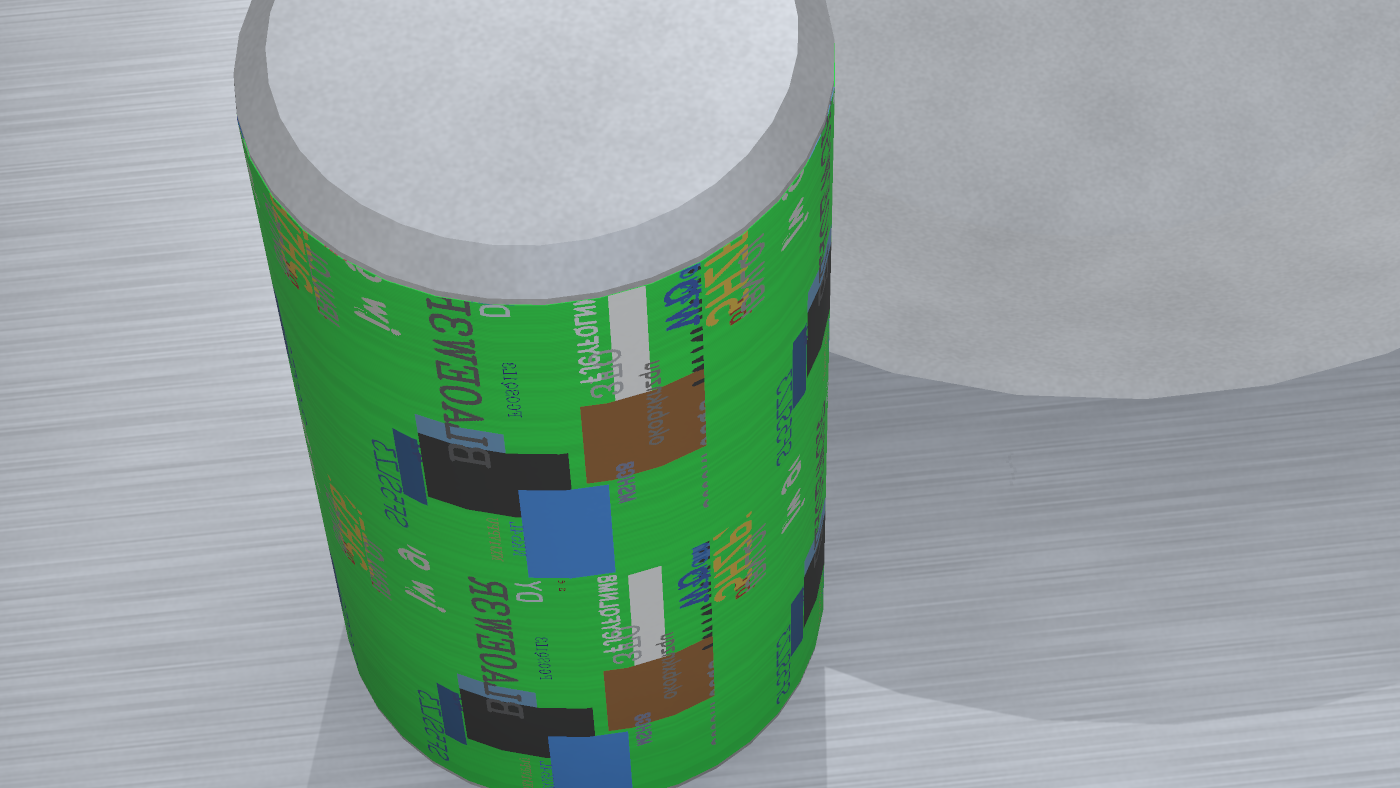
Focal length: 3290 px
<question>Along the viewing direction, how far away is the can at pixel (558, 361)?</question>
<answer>35.1 cm</answer>
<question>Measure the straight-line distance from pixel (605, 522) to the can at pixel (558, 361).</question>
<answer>3.3 cm</answer>
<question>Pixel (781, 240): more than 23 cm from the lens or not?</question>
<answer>yes</answer>
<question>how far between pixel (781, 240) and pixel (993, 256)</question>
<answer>13.1 cm</answer>
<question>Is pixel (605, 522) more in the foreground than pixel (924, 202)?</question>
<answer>yes</answer>
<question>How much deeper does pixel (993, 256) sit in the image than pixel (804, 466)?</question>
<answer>8.0 cm</answer>
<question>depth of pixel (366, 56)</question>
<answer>35.6 cm</answer>
